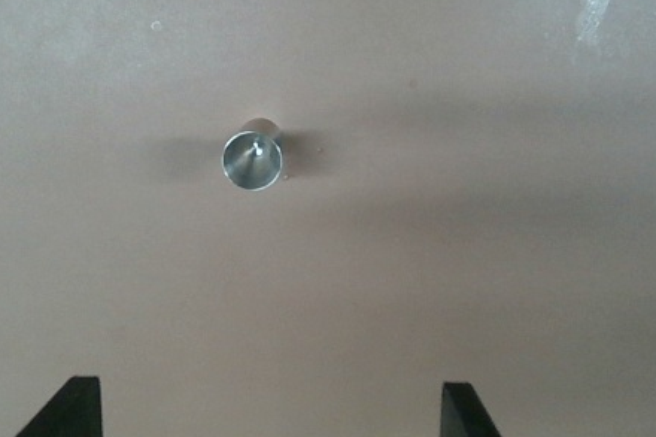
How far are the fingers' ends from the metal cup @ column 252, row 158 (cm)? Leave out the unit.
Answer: 33.0
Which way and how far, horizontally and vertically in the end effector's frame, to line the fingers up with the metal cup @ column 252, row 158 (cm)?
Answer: 3.7 to the left, 6.2 up
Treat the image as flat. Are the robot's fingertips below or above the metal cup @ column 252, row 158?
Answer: below
